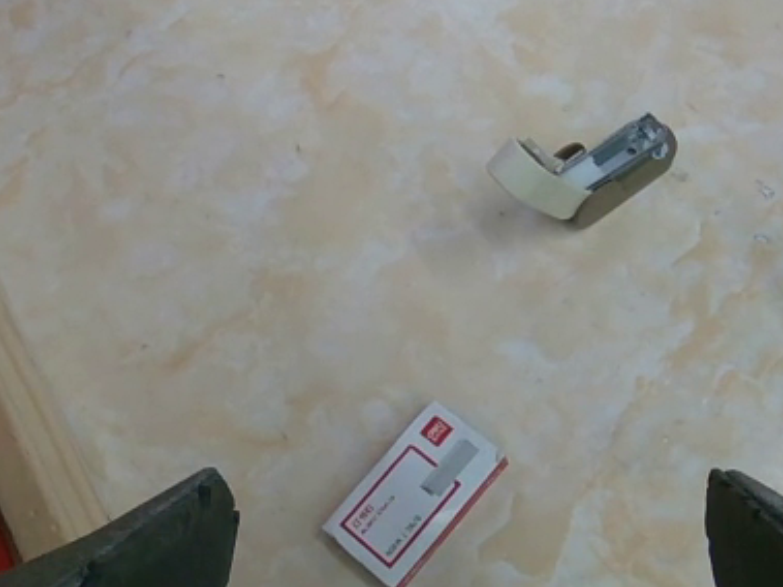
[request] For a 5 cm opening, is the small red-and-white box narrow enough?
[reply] Yes
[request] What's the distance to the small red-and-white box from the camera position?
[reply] 31.6 cm
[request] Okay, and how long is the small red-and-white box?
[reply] 6.8 cm
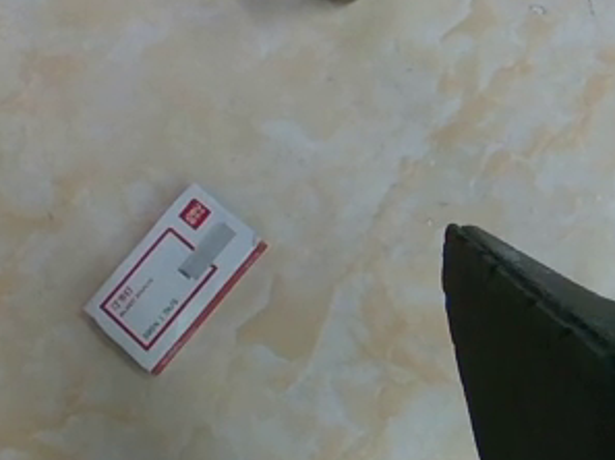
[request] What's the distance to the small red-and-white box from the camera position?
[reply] 32.0 cm
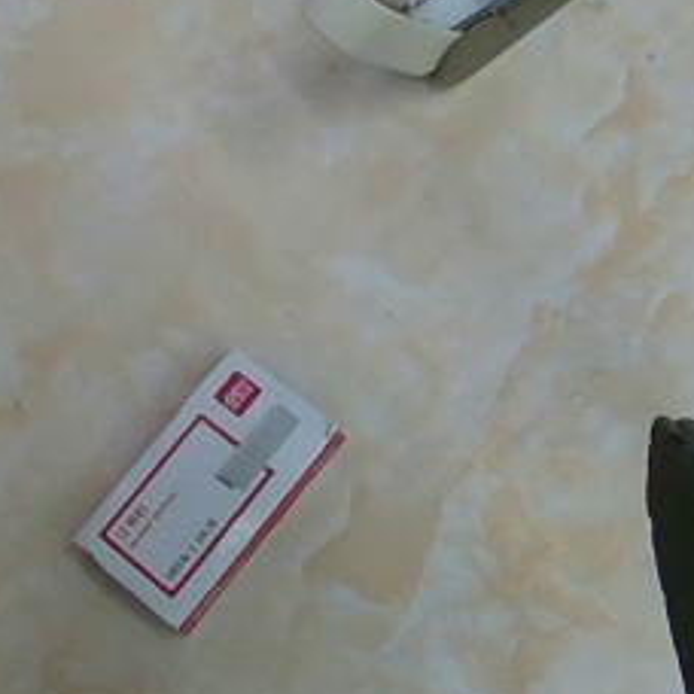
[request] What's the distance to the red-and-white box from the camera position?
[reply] 31.7 cm
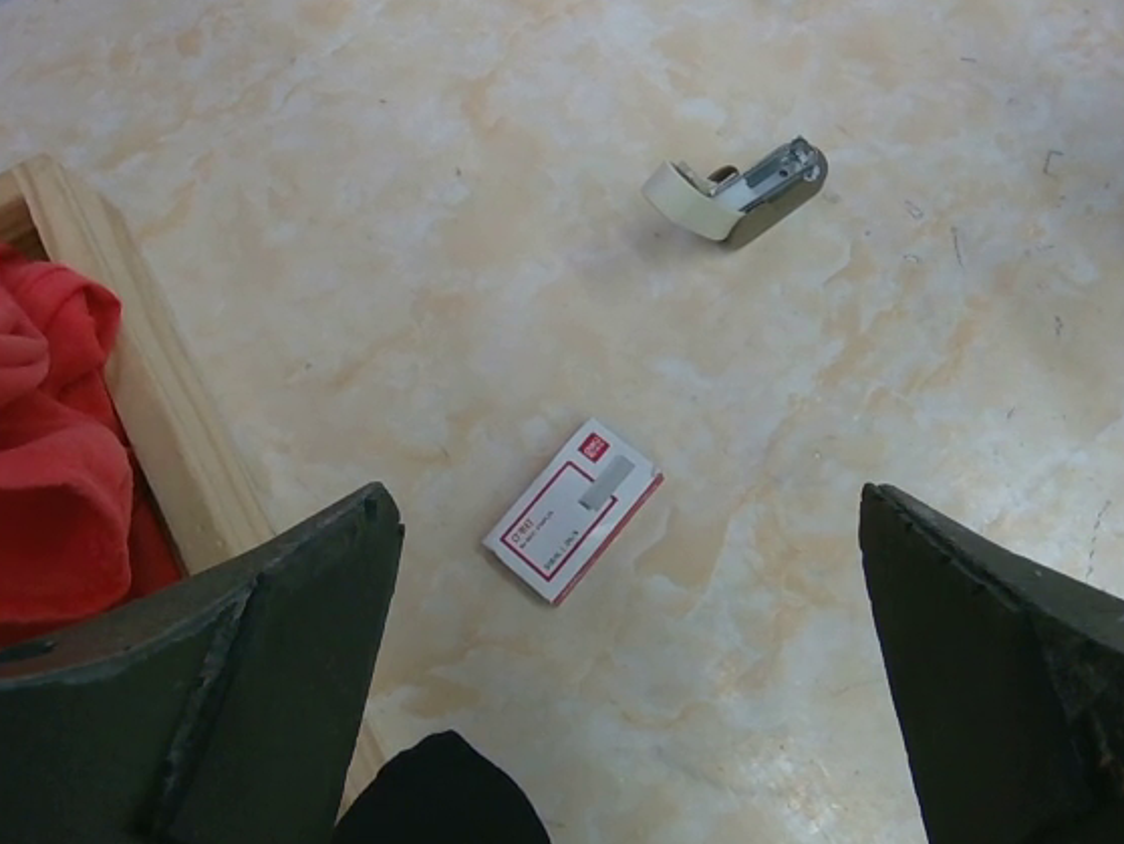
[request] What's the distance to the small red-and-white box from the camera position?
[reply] 31.6 cm
